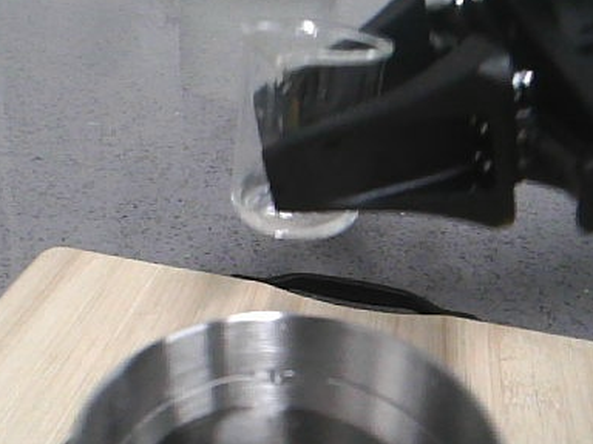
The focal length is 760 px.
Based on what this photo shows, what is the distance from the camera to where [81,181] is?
1.420ft

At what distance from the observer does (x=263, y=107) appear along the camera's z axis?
0.747 feet

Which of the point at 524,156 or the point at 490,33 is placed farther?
the point at 490,33

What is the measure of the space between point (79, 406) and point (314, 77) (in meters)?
0.136

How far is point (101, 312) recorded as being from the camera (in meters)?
0.302

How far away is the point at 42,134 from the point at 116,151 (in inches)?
2.04

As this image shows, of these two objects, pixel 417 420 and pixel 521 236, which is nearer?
pixel 417 420

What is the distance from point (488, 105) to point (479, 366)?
12.3cm

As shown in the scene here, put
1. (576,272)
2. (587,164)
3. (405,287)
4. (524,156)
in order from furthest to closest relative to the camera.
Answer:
(576,272)
(405,287)
(524,156)
(587,164)

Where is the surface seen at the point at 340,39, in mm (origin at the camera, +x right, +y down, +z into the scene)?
(14, -57, 237)

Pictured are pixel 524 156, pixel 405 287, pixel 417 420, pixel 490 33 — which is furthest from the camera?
pixel 405 287

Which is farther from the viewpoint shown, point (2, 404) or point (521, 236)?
point (521, 236)

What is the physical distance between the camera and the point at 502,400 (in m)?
0.279

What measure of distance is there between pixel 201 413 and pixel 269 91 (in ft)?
0.444

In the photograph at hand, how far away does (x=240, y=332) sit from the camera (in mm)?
107

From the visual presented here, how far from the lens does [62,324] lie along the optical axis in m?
0.293

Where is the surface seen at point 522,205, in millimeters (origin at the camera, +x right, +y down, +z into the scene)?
(134, -10, 455)

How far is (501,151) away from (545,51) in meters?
0.030

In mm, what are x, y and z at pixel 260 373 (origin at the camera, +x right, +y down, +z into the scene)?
(-5, 21, 105)

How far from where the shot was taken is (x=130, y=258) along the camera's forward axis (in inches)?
14.54

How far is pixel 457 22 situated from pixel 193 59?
0.409m

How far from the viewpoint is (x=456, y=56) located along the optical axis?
219mm

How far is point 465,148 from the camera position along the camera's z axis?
22.6 centimetres
